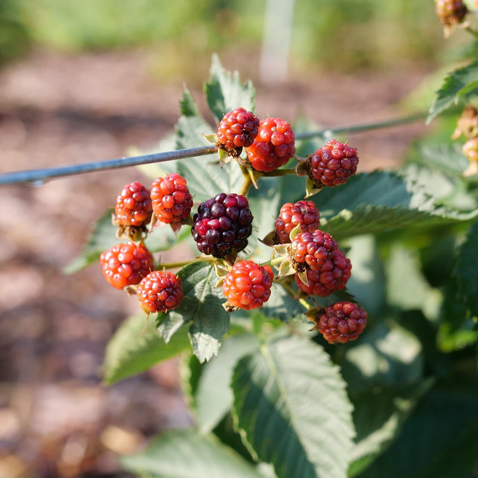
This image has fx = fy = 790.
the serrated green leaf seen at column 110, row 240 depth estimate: 32.2 centimetres
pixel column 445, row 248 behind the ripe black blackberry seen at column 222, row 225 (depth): 15.2 centimetres
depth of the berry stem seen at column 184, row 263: 26.5 centimetres
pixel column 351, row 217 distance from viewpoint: 26.1 centimetres
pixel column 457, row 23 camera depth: 29.6 centimetres
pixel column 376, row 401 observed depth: 33.5 centimetres
